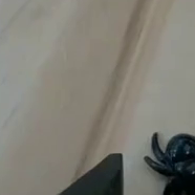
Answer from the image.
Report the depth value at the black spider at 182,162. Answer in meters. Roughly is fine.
Relative to the camera, the black spider at 182,162 sits at a depth of 0.11 meters.
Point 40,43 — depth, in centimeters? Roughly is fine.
In camera coordinates, point 40,43 has a depth of 15 centimeters.
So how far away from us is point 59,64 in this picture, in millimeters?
The z-distance from the camera to point 59,64 is 145 millimeters.
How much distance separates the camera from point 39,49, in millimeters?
The distance between the lens and point 39,49 is 150 millimeters.
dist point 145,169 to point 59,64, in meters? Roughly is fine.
From point 145,169 to point 59,64 it is 0.06 meters.
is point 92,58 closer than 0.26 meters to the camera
yes
